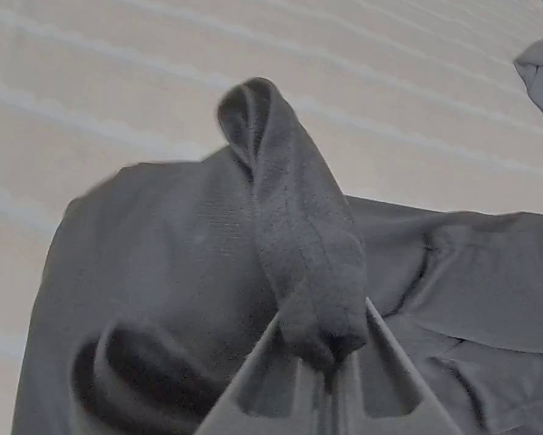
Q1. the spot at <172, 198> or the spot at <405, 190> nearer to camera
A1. The spot at <172, 198>

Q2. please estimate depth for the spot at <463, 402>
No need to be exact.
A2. 18 centimetres

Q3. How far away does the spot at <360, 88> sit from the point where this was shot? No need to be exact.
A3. 29 centimetres

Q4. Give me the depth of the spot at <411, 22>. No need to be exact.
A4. 38 centimetres

